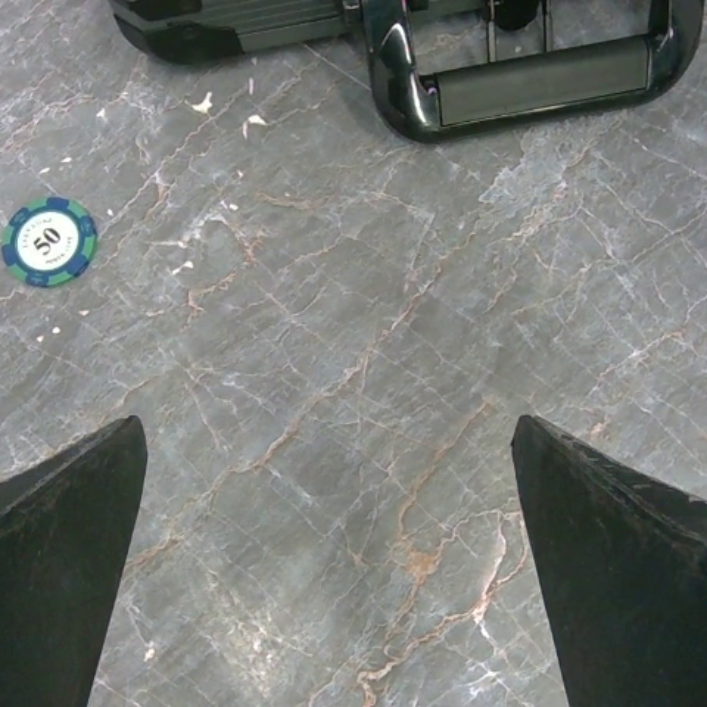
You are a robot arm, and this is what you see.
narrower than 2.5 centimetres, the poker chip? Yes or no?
No

